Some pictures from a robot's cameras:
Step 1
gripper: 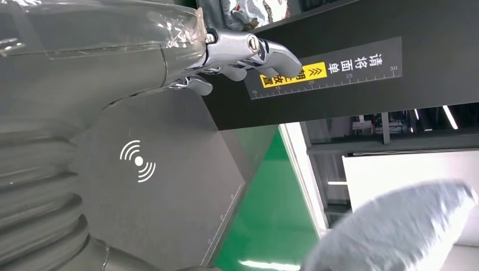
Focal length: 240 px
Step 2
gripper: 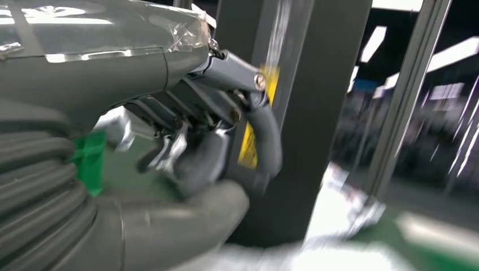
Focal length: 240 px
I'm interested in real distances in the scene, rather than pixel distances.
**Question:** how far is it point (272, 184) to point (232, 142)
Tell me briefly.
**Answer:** 2.5 inches

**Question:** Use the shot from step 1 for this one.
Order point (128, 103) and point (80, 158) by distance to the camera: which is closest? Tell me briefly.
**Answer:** It looks like point (80, 158) is nearer.

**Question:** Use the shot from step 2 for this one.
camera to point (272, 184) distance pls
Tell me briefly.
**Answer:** Around 10.1 inches.

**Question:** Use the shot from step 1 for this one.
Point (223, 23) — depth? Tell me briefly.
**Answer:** Roughly 18.2 inches from the viewpoint.

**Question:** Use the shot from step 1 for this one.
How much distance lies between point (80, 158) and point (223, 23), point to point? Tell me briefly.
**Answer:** 13.6 inches

